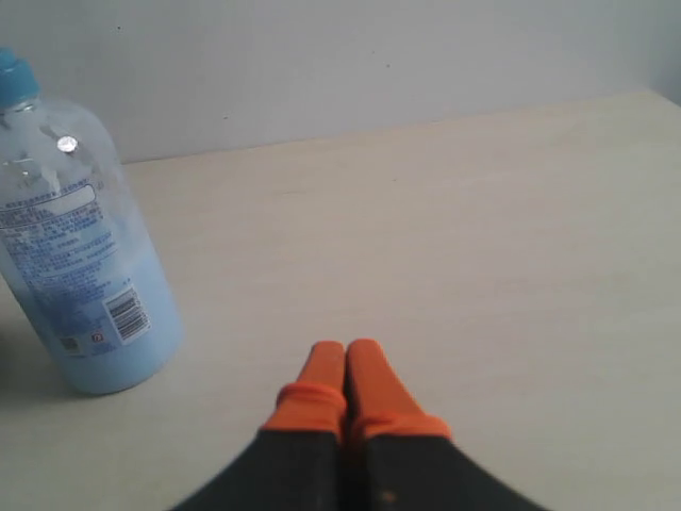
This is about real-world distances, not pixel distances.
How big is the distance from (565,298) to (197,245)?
1.062ft

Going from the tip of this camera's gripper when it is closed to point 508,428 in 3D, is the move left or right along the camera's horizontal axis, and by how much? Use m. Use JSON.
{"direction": "right", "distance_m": 0.095}

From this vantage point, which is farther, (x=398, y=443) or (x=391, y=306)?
(x=391, y=306)

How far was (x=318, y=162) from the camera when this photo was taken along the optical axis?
622 mm

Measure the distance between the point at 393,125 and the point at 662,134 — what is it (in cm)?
30.3

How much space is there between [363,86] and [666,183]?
346 mm

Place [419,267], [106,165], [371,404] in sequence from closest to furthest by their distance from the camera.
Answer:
1. [371,404]
2. [106,165]
3. [419,267]

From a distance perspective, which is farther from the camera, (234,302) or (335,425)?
(234,302)

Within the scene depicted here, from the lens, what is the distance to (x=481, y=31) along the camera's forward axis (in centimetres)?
62.5

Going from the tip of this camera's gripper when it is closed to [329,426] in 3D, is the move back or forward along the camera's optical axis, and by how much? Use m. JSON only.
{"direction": "back", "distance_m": 0.038}

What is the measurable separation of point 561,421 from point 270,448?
0.901 ft

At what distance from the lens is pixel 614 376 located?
1.059 ft

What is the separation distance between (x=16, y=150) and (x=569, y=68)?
2.021ft

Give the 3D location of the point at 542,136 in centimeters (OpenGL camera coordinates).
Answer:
(23.5, 11.2, -60.7)

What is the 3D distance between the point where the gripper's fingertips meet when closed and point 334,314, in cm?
27.8

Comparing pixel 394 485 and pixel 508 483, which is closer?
pixel 394 485

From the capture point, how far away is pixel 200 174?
24.98 inches

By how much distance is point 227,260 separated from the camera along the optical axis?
1.558 feet

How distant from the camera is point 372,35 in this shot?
0.620 metres

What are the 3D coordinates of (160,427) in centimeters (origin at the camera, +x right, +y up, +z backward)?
(-11.1, -12.0, -32.9)

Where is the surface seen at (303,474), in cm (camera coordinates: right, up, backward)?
(-0.4, -3.1, -6.8)

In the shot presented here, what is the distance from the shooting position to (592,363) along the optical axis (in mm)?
332

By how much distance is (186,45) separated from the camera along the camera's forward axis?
61.5cm

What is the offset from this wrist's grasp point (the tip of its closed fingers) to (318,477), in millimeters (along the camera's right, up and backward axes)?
(-4, 3, 52)

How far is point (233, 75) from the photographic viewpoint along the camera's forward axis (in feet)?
2.089

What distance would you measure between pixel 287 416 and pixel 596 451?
0.263 metres

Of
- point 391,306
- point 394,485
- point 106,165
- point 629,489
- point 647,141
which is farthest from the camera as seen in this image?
point 647,141
